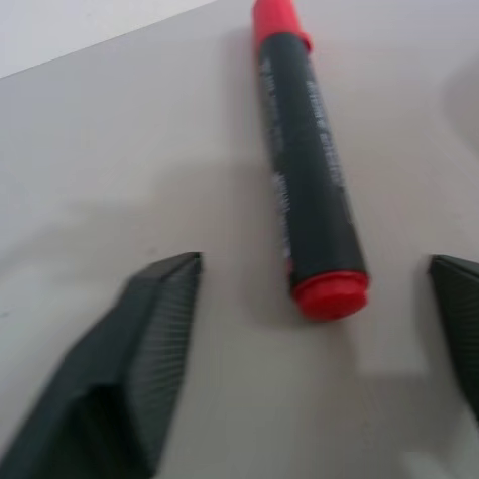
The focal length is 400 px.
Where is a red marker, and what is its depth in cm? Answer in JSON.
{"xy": [307, 171], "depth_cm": 10.1}
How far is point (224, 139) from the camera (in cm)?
12.8
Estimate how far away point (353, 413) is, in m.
0.09
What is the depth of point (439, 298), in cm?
9.4
